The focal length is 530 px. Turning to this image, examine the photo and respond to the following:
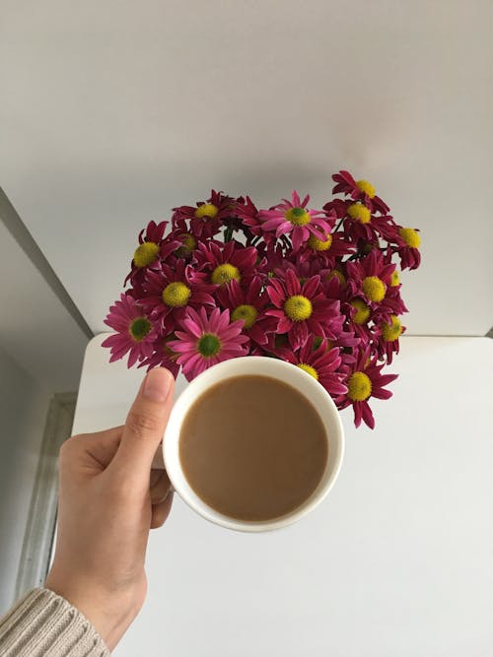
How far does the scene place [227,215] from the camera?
465 millimetres

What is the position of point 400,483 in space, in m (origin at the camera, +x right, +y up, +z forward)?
(0.22, -0.22, 0.75)

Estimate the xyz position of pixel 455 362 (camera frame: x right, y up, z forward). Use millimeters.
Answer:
(318, -53, 808)

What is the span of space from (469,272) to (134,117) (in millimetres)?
459

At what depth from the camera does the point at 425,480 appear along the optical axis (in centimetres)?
75

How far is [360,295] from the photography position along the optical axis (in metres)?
0.44

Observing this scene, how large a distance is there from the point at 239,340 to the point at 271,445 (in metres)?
0.08

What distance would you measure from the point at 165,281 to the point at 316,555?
1.57 ft

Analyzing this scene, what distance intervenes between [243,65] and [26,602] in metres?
0.46

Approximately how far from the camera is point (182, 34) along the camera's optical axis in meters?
0.40

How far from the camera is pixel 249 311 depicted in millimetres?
413

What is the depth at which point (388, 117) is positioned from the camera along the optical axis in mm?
457

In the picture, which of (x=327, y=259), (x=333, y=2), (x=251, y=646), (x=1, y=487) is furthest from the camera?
(x=1, y=487)

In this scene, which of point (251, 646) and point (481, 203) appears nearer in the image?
point (481, 203)

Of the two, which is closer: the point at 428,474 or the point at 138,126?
the point at 138,126

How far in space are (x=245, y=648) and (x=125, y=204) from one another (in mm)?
575

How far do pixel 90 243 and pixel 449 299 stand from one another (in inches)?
19.4

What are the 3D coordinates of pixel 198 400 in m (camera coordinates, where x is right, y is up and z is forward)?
(-0.03, -0.05, 0.39)

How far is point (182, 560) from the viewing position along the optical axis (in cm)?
72

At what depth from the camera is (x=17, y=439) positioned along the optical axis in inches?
42.6

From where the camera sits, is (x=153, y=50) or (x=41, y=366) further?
(x=41, y=366)

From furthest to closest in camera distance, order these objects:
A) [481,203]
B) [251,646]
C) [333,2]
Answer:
[251,646] → [481,203] → [333,2]

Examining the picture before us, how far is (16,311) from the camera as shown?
88 cm
